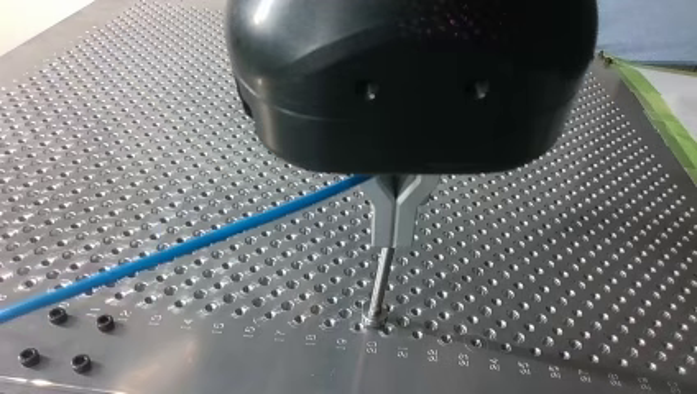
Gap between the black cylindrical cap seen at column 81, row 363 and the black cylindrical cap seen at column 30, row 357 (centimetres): 1.7
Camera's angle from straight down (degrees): 53
